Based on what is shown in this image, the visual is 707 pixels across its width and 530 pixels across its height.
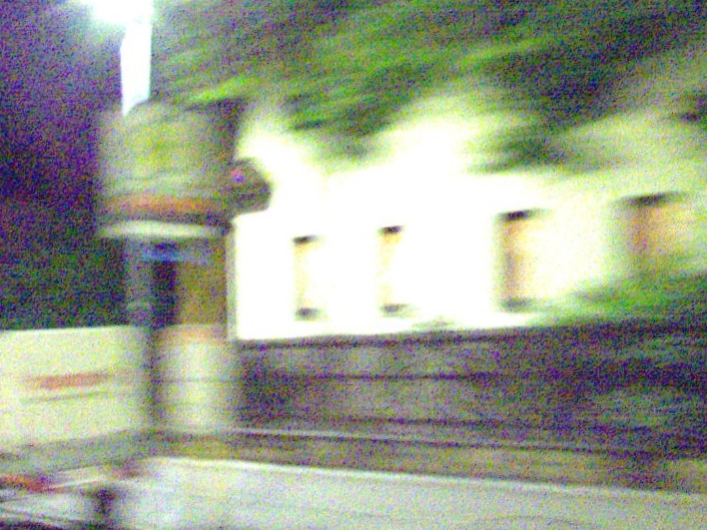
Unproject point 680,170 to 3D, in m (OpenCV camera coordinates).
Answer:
(3.92, -1.08, 12.11)

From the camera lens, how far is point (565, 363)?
942cm

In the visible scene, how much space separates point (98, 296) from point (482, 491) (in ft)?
45.5

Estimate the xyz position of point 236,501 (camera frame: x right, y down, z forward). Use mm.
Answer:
(-1113, 2185, 9288)

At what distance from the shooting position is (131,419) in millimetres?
7978

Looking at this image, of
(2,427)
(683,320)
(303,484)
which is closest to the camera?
(2,427)

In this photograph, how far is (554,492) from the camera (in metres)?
9.06

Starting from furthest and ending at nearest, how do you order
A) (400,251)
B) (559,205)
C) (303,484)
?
(400,251)
(559,205)
(303,484)

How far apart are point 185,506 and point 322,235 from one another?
7391 millimetres

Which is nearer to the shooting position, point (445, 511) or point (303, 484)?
point (445, 511)

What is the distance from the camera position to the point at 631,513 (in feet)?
25.6

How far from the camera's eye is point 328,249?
1599cm

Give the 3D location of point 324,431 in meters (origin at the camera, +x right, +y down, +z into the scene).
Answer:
(-0.35, 1.92, 11.63)

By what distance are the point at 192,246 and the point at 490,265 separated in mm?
7114

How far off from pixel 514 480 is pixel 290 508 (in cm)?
228

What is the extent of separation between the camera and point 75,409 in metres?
7.70

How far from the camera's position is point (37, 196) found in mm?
33171

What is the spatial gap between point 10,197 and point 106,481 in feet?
86.1

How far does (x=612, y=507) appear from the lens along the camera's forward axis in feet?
26.7

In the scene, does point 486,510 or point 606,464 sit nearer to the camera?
point 486,510

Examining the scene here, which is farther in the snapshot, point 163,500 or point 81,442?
point 163,500

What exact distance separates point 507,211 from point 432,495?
5557 mm

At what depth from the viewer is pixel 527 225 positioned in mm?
13978
